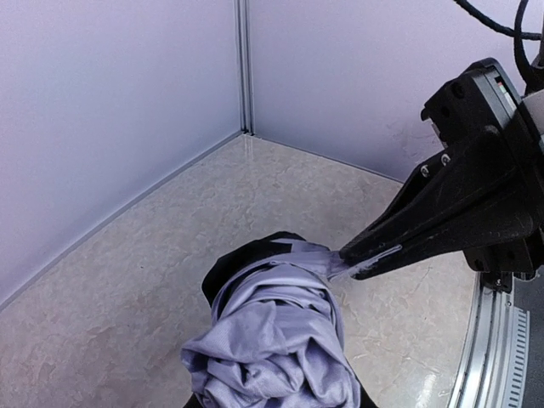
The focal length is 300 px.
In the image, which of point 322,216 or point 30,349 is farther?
point 322,216

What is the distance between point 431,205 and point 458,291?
45.9 cm

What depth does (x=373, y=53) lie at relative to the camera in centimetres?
63.3

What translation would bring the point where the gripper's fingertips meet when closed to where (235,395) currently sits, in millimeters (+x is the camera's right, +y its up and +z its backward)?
(-11, 2, 28)

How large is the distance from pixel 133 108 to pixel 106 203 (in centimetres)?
22.2

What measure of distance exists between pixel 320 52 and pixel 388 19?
8.00 inches

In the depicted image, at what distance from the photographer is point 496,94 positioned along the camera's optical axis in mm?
90

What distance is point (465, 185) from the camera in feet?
0.305

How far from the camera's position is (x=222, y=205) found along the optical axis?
2.080ft

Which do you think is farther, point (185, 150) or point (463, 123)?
point (185, 150)

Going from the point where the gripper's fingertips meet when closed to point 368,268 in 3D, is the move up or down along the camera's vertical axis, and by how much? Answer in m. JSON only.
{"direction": "up", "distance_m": 0.025}

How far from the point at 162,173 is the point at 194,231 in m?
0.248

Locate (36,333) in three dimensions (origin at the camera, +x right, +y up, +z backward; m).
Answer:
(-0.403, -0.220, -0.367)

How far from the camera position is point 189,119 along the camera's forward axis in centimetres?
74.9

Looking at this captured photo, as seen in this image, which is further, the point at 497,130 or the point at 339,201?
the point at 339,201

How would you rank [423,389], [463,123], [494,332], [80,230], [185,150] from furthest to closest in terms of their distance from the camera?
1. [185,150]
2. [80,230]
3. [494,332]
4. [423,389]
5. [463,123]

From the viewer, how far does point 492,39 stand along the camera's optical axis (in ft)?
1.485

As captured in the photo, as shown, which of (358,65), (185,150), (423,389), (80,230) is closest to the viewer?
(423,389)

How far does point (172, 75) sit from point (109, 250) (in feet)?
1.403

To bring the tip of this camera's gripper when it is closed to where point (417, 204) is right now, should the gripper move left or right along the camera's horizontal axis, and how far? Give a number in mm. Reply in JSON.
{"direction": "right", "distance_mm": 51}

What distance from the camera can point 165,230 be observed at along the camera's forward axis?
22.54 inches

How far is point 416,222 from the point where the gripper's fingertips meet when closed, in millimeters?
67

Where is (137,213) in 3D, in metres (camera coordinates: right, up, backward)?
(-0.298, -0.021, -0.614)

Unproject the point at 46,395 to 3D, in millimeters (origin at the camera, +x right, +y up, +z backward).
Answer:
(-336, -283, -289)

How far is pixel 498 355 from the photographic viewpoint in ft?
1.090

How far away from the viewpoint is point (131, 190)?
66.6 centimetres

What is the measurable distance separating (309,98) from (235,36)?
11.23 inches
